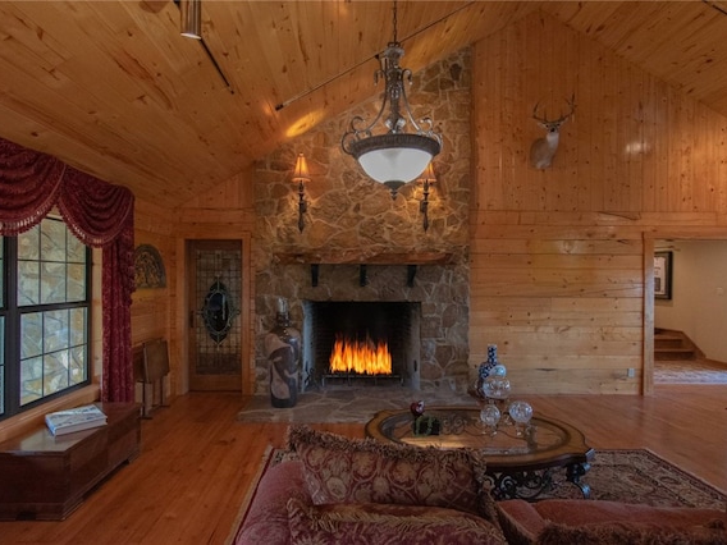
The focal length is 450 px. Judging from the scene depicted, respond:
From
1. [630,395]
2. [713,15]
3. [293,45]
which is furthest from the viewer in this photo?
[630,395]

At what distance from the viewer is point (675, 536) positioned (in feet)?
3.73

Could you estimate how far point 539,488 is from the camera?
287 centimetres

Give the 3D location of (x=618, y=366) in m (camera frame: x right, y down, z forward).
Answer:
(3.17, 1.17, 5.73)

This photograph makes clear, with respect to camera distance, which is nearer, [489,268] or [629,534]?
[629,534]

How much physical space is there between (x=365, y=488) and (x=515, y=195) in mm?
4961

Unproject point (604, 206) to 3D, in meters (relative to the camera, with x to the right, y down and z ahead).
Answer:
(2.99, -0.82, 5.71)

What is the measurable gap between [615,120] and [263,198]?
4.44 meters

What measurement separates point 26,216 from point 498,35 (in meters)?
5.36

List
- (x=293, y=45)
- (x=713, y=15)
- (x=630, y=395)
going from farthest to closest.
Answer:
(x=630, y=395)
(x=713, y=15)
(x=293, y=45)

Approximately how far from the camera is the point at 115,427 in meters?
3.25

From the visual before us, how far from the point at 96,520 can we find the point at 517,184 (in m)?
5.27

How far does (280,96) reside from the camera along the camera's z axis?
4.02m

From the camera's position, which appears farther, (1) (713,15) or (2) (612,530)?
(1) (713,15)

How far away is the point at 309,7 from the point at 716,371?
8.05m

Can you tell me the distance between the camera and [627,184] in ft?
18.8

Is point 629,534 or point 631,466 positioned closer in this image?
point 629,534

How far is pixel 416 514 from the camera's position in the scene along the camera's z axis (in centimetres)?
123

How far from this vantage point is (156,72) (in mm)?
2740

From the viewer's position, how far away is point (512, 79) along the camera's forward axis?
5.65 meters

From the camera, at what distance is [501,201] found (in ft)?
18.6

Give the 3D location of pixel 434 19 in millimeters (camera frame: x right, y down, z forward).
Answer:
(661, -2360, 4267)

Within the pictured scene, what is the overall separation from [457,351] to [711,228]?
3522 mm
